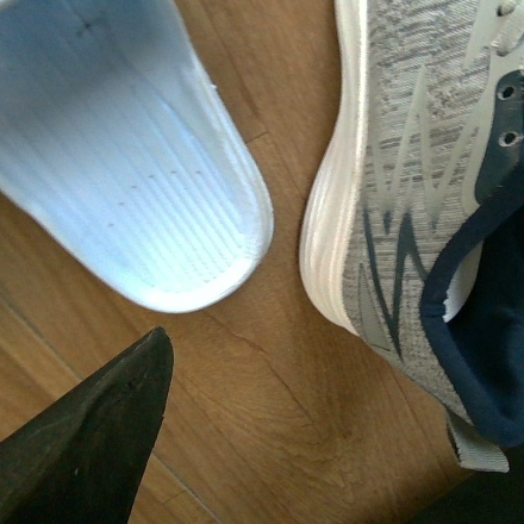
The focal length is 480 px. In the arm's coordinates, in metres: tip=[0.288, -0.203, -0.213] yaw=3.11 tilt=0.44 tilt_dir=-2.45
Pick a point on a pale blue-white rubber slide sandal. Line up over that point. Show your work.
Pale blue-white rubber slide sandal: pixel (105, 155)
Going straight down, the gripper lands at: (251, 234)
Error right in the image ≈ -0.056 m
Error up in the image ≈ 0.033 m
Image right, in the arm's axes = (cos(yaw), sin(yaw)) = (cos(3.11), sin(3.11)) = (-1.000, 0.032)
Image up, in the arm's axes = (-sin(yaw), cos(yaw)) = (-0.032, -1.000)
Move = error right × image right + error up × image up = -0.056 × (-1.000, 0.032) + 0.033 × (-0.032, -1.000) = (0.055, -0.035) m
Goal = tip + move = (0.288, -0.203) + (0.055, -0.035) = (0.343, -0.238) m
Distance to move = √(0.055² + (-0.035)²) = 0.065 m
Already lined up (within 0.02 m)? 0.065 ≥ 0.02, so no
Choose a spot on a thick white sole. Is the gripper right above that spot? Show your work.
Thick white sole: pixel (335, 214)
Going straight down, the gripper lands at: (251, 234)
Error right in the image ≈ 0.034 m
Error up in the image ≈ 0.009 m
Image right, in the arm's axes = (cos(yaw), sin(yaw)) = (cos(3.11), sin(3.11)) = (-1.000, 0.032)
Image up, in the arm's axes = (-sin(yaw), cos(yaw)) = (-0.032, -1.000)
Move = error right × image right + error up × image up = 0.034 × (-1.000, 0.032) + 0.009 × (-0.032, -1.000) = (-0.034, -0.008) m
Goal = tip + move = (0.288, -0.203) + (-0.034, -0.008) = (0.254, -0.211) m
Distance to move = √((-0.034)² + (-0.008)²) = 0.035 m
Lined up (within 0.02 m)? 0.035 ≥ 0.02, so no
